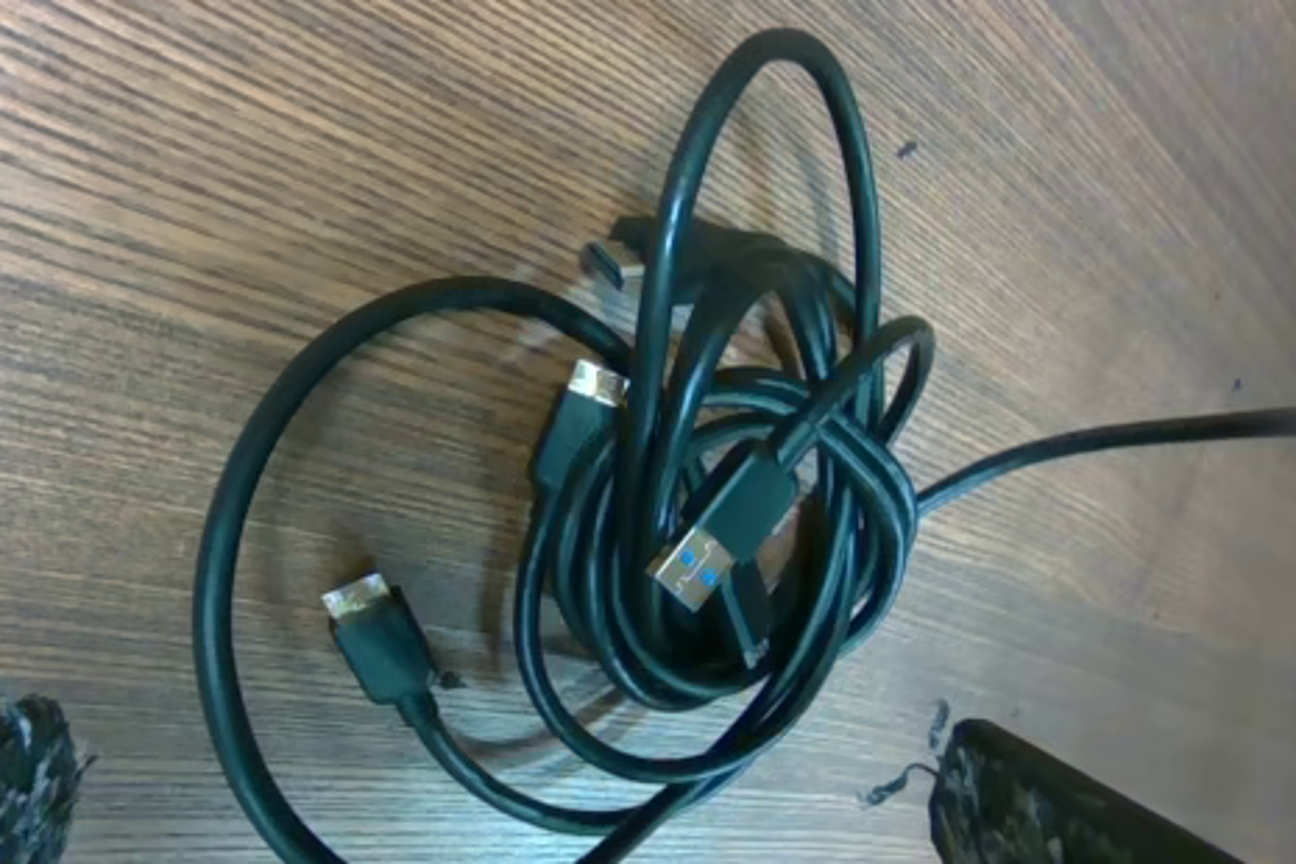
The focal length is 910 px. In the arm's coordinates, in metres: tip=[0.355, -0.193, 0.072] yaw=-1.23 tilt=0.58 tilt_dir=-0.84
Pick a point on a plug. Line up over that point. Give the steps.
Plug: at (377, 631)
Going straight down, the gripper lands at: (270, 522)
Gap right in the image ≈ 0.016 m
Gap up in the image ≈ -0.021 m
Image right, in the arm's axes = (cos(yaw), sin(yaw)) = (cos(-1.23), sin(-1.23)) = (0.334, -0.942)
Image up, in the arm's axes = (-sin(yaw), cos(yaw)) = (0.942, 0.334)
Move = gap right × image right + gap up × image up = 0.016 × (0.334, -0.942) + (-0.021) × (0.942, 0.334) = (-0.014, -0.022) m
Goal = tip + move = (0.355, -0.193) + (-0.014, -0.022) = (0.341, -0.215) m
Distance to move = √((-0.014)² + (-0.022)²) = 0.026 m
Lined up already (within 0.02 m)? 0.026 ≥ 0.02, so no
